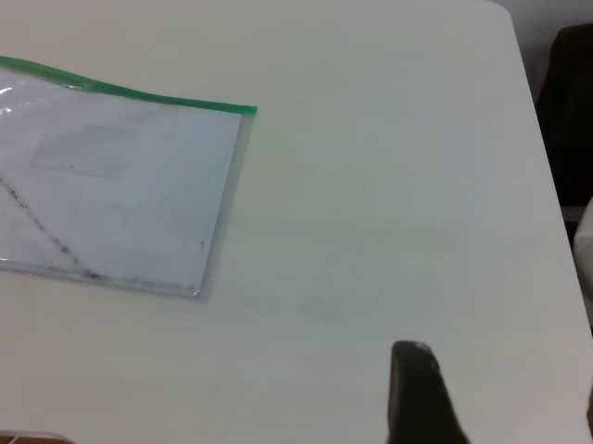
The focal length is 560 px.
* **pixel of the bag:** (119, 193)
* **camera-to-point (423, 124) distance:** 62.6 centimetres
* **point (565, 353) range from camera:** 49.1 centimetres
